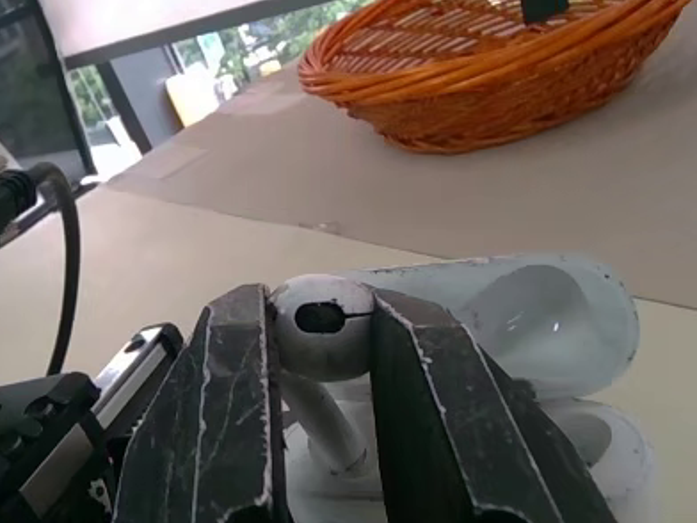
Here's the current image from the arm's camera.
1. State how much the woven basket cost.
The photo can't show what the basket cost.
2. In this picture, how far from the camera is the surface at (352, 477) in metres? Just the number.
0.117
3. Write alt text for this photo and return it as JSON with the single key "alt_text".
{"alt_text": "Two dark gripper fingers hold a white earbud over an open white case on a table, with an orange-brown woven basket behind."}
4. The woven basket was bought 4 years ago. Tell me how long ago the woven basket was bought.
4 years ago
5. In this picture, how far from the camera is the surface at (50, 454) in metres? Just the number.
0.128
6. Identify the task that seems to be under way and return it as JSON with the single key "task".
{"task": "placing a white earbud into its open charging case or taking it out"}
